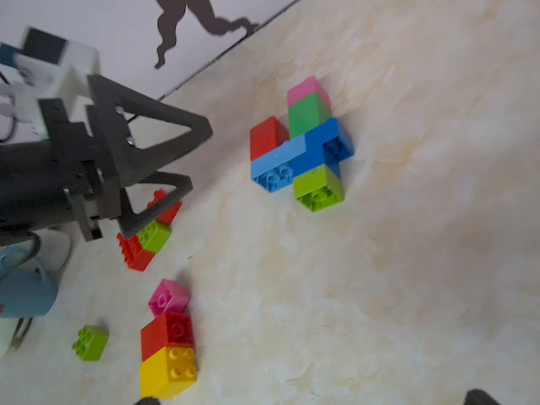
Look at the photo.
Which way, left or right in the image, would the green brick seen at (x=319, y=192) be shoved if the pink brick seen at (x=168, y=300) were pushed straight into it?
right
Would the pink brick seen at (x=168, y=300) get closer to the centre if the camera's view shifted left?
yes
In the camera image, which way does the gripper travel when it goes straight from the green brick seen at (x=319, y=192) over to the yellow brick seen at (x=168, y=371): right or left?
left
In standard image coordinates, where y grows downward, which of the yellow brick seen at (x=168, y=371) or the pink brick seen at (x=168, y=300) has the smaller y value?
the pink brick
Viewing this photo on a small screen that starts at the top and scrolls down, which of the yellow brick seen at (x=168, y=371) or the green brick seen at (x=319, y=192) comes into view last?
the yellow brick
